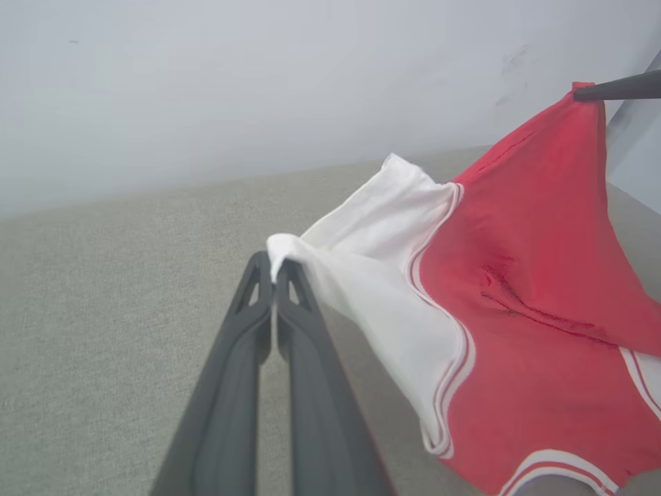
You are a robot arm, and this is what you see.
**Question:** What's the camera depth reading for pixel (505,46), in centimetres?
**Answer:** 70.8

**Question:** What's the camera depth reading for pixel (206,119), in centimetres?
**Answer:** 53.8

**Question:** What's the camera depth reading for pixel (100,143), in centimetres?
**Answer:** 48.6

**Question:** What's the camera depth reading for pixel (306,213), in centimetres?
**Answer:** 43.1

